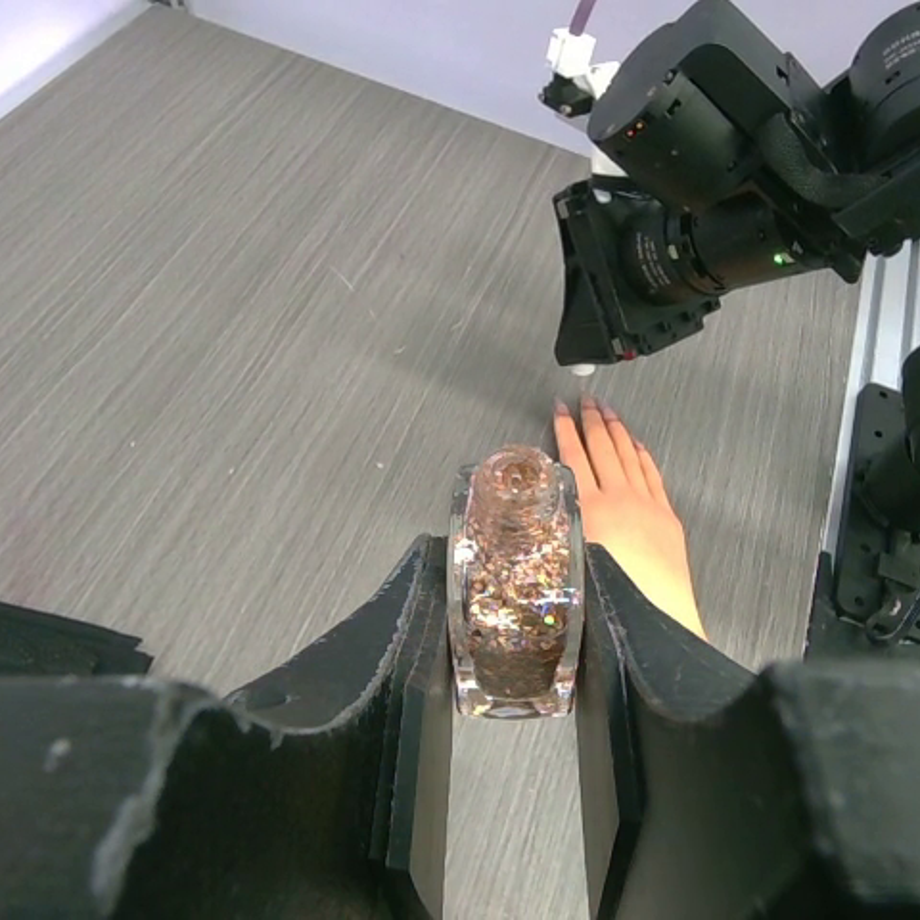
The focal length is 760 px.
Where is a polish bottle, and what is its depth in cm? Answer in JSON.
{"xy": [516, 618], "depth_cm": 10.7}
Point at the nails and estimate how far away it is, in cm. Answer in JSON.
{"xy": [587, 411], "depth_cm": 51.3}
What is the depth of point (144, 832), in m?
0.04
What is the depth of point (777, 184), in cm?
30.7
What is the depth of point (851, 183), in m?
0.29
